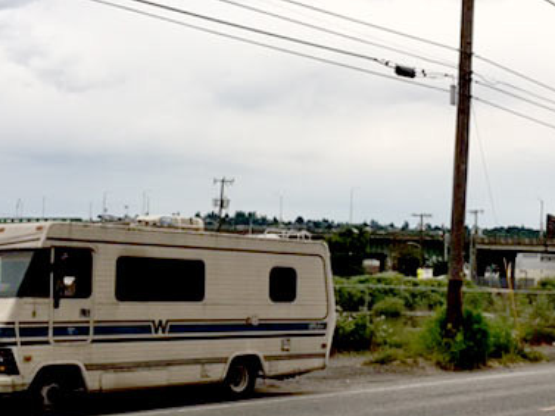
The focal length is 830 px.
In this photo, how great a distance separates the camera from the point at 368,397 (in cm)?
1348

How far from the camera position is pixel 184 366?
12.7m

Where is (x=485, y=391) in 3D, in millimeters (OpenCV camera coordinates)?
(3639, 3230, 14384)

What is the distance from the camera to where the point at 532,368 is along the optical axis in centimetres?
1966

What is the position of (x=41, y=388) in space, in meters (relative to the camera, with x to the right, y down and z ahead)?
(-3.13, 2.41, 11.22)

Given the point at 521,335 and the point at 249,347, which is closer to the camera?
the point at 249,347

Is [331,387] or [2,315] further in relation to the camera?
[331,387]

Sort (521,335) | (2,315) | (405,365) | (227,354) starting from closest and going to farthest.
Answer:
(2,315) → (227,354) → (405,365) → (521,335)

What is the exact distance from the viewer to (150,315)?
1240 cm

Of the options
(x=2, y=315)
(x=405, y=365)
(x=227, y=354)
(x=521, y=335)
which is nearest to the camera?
(x=2, y=315)

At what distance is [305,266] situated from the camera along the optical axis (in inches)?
576

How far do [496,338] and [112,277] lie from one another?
11713mm

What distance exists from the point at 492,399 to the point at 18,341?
24.4ft

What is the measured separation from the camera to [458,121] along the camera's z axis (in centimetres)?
1953

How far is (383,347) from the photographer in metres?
20.3

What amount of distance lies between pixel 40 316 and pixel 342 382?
6.79 m

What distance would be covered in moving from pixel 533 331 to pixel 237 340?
15053 millimetres

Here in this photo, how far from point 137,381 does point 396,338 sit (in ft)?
31.7

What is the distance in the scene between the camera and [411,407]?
482 inches

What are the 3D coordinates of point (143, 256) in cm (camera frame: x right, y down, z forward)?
(-197, 72, 1239)

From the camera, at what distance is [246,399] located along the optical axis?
13561 millimetres

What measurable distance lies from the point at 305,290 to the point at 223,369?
220 centimetres

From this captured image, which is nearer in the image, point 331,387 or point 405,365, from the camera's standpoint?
point 331,387
